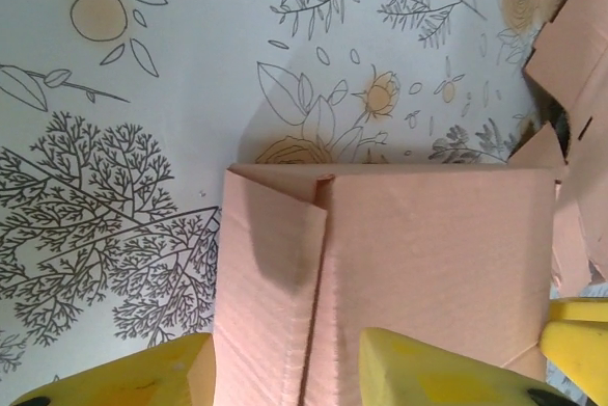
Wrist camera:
Question: Please find the distance between the box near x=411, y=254 and the gripper's fingertips. Use inches.
Answer: 1.9 inches

